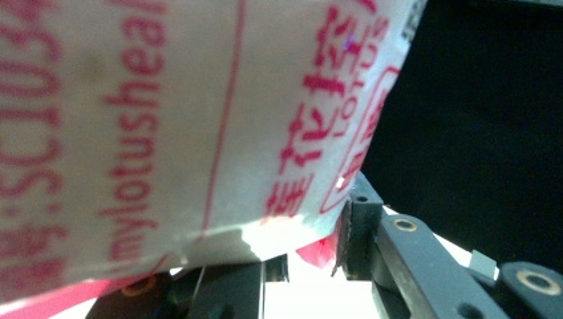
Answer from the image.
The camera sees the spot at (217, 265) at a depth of 6.4 cm.
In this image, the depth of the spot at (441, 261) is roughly 6.2 cm.
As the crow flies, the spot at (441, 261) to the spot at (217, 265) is 4.9 cm.
